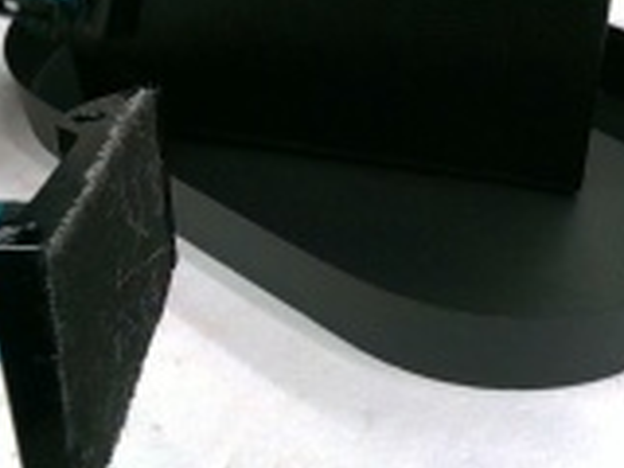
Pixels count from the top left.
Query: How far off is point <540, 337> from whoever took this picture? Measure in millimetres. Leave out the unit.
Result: 213
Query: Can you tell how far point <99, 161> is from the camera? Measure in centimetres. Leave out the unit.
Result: 8.8
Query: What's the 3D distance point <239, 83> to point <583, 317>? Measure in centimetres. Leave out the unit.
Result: 15.1
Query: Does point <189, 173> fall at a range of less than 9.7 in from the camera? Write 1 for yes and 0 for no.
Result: 0
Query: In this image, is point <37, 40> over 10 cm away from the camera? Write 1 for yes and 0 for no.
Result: 1
